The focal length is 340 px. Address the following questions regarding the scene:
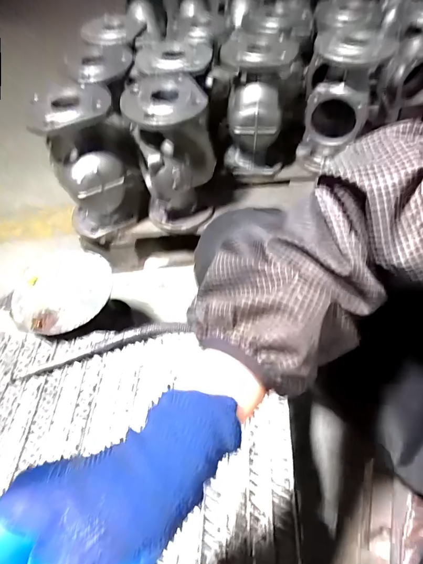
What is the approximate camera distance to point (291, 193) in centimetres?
88.0

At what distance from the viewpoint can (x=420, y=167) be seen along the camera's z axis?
0.583 feet

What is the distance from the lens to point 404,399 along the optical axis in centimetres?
32.5

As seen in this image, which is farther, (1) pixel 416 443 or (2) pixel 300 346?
(1) pixel 416 443

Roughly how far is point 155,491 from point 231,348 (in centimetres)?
8.1

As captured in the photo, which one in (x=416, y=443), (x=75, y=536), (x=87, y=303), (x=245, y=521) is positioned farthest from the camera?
(x=87, y=303)

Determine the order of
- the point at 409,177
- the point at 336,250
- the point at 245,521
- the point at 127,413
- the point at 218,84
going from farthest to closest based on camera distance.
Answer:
the point at 218,84, the point at 127,413, the point at 245,521, the point at 336,250, the point at 409,177

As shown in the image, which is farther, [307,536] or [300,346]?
[307,536]

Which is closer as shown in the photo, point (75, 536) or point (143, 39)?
point (75, 536)

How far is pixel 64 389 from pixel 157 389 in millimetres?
144

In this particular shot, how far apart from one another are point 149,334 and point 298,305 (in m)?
0.403

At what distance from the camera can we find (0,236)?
1.002 meters

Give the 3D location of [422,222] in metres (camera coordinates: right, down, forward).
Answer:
(0.113, -0.032, 0.182)

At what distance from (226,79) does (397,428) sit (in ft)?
2.600

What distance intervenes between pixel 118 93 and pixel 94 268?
443 mm

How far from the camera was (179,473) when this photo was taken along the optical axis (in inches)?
6.50

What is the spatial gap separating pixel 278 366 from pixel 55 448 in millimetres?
425

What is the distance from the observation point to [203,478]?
6.62 inches

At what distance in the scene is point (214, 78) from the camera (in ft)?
2.712

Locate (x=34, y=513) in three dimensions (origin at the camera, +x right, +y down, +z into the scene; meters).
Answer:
(-0.076, 0.100, 0.146)

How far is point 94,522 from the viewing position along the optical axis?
0.478ft

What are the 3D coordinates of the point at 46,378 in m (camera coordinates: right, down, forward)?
(-0.260, 0.152, 0.535)

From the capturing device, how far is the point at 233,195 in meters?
0.880
